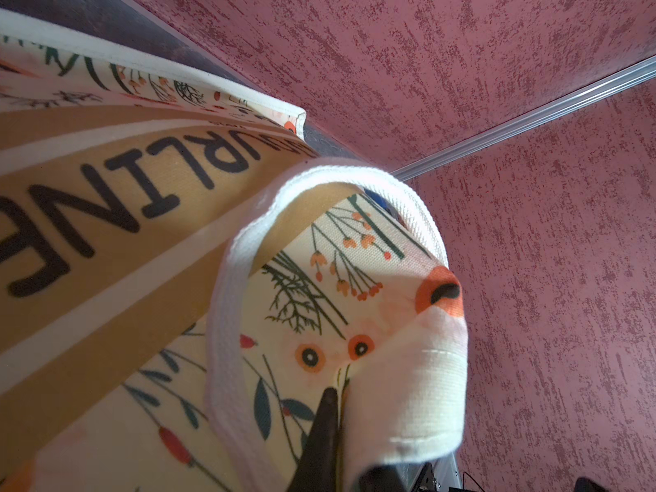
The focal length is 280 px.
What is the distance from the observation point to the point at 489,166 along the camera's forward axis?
0.799 m

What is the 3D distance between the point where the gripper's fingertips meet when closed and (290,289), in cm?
6.4

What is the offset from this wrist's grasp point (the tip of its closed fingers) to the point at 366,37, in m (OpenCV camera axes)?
(0.054, -0.356, 0.332)

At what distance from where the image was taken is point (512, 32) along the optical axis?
455mm

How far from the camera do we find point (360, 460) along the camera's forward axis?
0.213ft

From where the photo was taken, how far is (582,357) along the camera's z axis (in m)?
0.660

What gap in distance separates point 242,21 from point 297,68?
10.7cm

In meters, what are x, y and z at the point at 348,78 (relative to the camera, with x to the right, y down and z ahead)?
(0.038, -0.288, 0.506)

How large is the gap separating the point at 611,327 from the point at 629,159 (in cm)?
38.8

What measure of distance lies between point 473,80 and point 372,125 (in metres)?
0.227

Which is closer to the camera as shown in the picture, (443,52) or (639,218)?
(443,52)

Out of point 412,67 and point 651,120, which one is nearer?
point 412,67

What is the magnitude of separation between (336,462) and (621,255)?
0.907m

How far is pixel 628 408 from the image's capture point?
607 millimetres

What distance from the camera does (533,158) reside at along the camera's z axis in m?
0.738

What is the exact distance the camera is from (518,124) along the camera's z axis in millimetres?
739

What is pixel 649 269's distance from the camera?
0.598 meters

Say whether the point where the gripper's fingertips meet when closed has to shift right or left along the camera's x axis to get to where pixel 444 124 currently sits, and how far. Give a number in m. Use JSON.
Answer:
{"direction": "right", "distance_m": 0.299}

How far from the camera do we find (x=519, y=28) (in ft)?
1.482

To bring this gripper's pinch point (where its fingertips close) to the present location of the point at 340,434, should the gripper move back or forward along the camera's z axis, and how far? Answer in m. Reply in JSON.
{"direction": "back", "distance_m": 0.022}

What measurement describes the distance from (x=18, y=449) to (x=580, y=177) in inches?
38.61

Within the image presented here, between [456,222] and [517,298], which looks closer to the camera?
[517,298]

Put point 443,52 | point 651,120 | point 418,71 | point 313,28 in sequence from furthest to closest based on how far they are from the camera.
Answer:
1. point 651,120
2. point 418,71
3. point 443,52
4. point 313,28

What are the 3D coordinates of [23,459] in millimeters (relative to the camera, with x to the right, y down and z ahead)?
(-93, 61, 91)

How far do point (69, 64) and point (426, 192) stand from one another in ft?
2.860

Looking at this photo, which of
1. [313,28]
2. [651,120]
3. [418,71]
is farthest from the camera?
[651,120]

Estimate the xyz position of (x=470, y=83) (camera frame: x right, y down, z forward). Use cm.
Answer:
(30.5, -32.4, 56.9)
